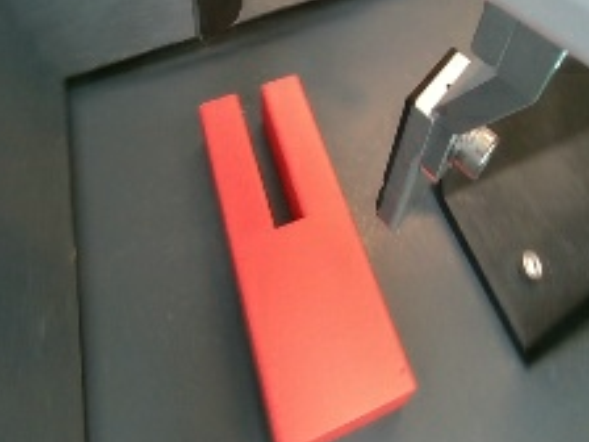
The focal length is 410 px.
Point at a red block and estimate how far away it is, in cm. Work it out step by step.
Pixel: (329, 356)
Opposite edges: (239, 284), (362, 246)
Size in pixels = √((362 − 239)² + (284 − 246)²) = 129 px
Actual size ≈ 6.2 cm
Distance = focal length × actual size ÷ size in pixels = 410 × 6.2 ÷ 129 = 19.7 cm
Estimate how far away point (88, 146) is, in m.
0.263
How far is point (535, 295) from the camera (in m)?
0.212
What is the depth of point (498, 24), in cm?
9.3
